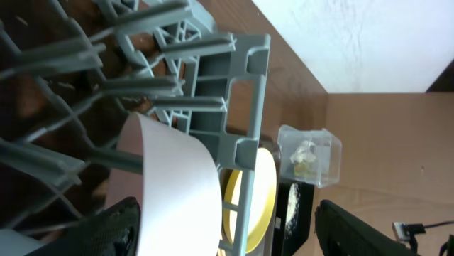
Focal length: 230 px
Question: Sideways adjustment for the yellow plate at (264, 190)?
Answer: Right by 3 in.

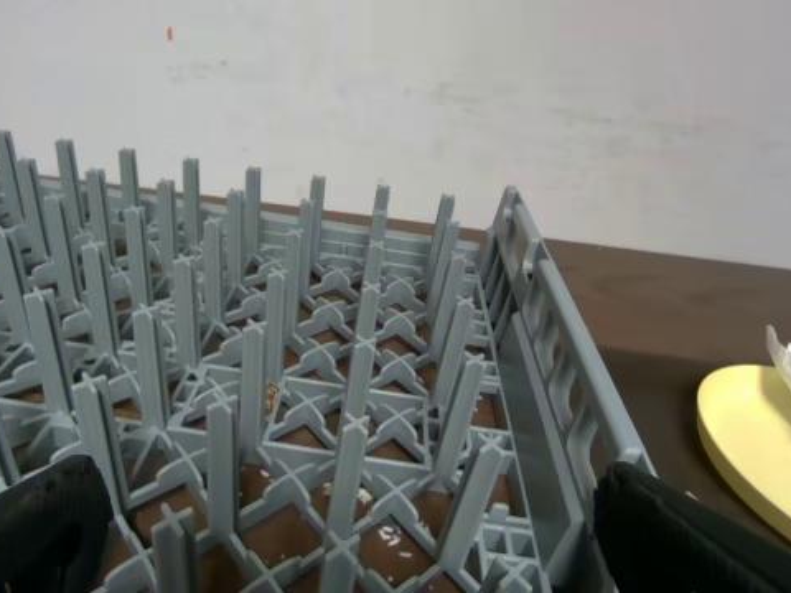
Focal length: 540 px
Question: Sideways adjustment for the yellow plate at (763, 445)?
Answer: Right by 11 in.

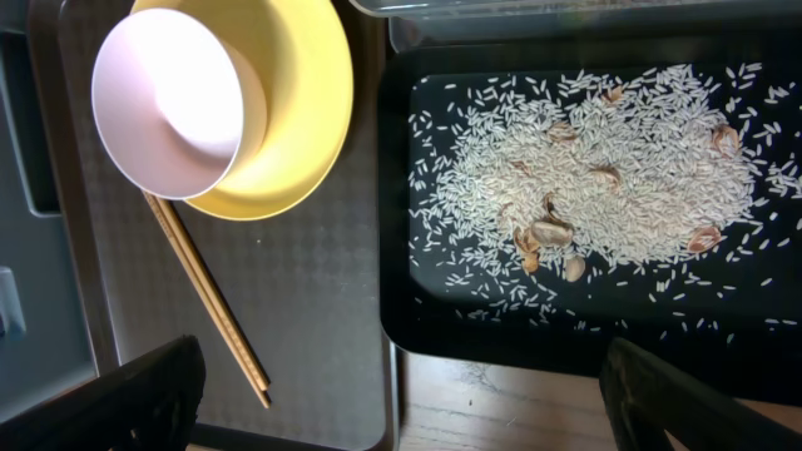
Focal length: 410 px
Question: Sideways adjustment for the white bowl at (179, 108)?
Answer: Left by 7 in.

